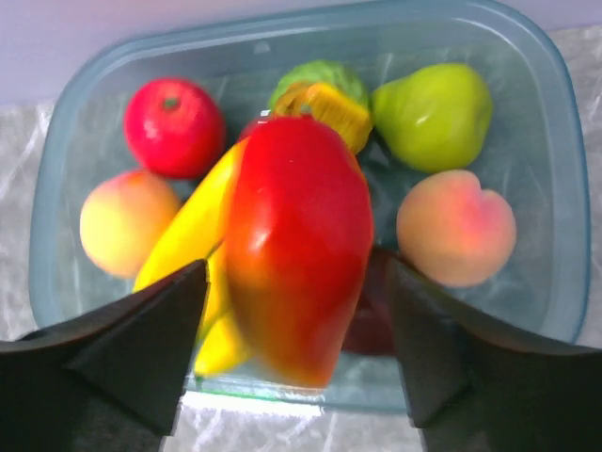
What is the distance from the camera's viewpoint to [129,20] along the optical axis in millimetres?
264

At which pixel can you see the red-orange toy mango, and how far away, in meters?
[296,250], 0.140 meters

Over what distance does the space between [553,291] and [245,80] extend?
11.08 inches

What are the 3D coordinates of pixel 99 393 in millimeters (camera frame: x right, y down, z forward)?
(-42, 34, 74)

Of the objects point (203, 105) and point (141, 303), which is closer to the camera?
point (141, 303)

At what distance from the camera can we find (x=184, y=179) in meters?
0.294

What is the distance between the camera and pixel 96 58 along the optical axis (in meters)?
0.276

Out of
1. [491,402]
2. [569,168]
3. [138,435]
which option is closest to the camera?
[491,402]

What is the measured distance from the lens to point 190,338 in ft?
0.420

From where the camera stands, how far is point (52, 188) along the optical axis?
0.910ft

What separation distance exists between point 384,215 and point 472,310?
8.13 inches

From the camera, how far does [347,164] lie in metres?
0.160

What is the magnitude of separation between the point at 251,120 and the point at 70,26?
14.9 centimetres

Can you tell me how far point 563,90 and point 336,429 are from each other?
284 mm

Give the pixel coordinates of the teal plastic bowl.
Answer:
(423,42)

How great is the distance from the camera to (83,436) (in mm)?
72

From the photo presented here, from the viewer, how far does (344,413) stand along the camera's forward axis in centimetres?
29.8

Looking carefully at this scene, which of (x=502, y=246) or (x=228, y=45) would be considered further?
(x=228, y=45)

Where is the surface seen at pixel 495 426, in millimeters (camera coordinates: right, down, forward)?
(33, 36, 65)
